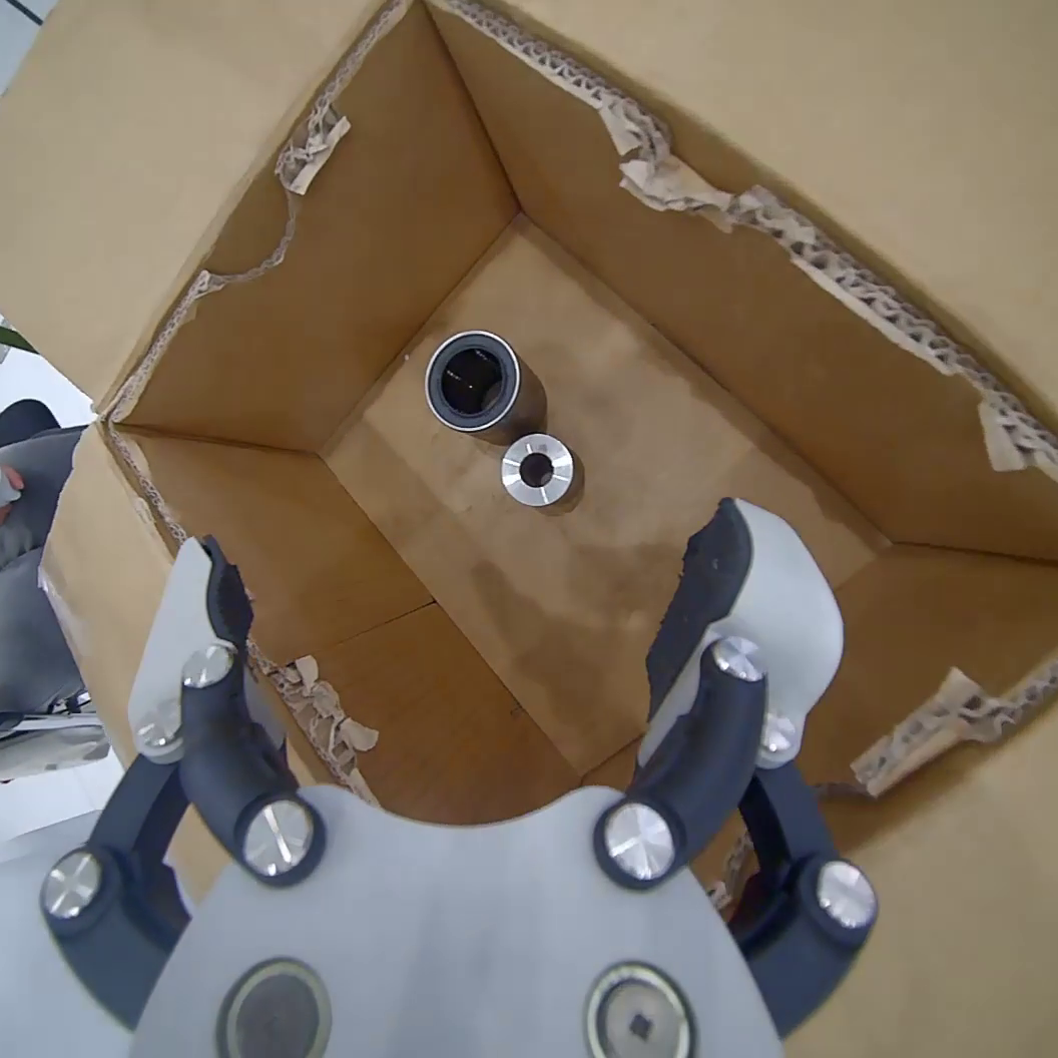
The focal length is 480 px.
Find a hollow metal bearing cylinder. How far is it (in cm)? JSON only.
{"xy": [481, 391], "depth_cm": 28.1}
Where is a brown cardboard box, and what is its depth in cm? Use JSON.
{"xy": [240, 218], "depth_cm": 19.4}
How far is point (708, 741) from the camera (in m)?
0.068
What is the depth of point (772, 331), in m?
0.167
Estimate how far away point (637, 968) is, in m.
0.047
